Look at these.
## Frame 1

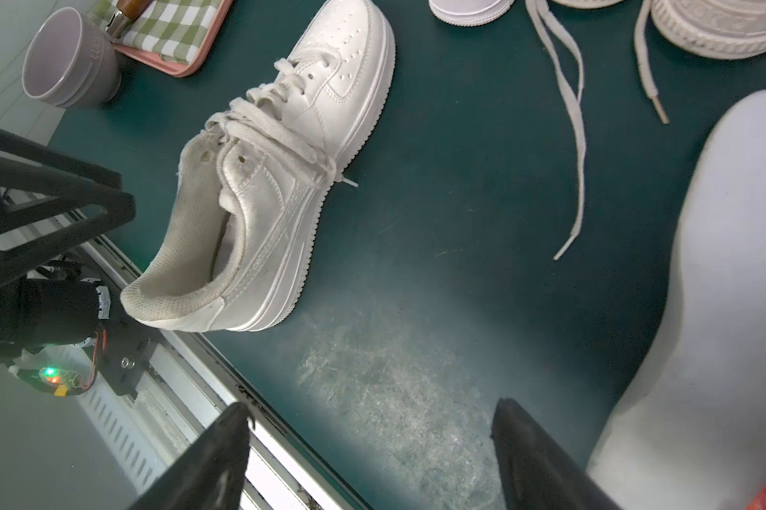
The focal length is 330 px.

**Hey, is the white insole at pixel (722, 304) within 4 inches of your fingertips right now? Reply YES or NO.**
NO

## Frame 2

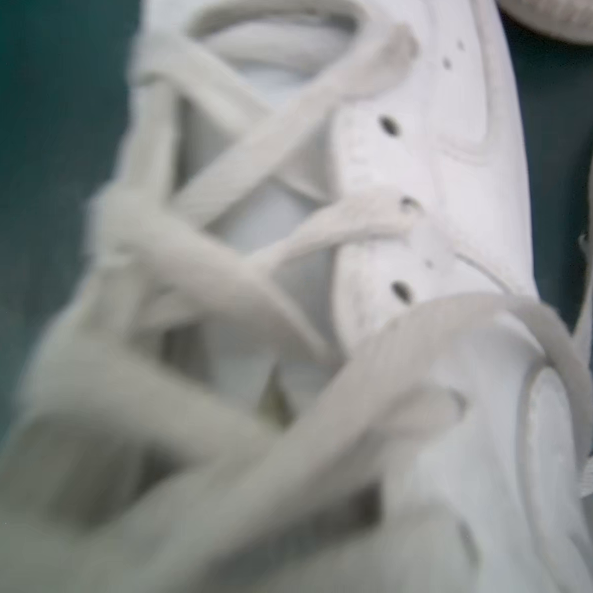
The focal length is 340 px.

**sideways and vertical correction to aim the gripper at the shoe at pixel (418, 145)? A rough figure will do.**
right: 1 inch, then up: 3 inches

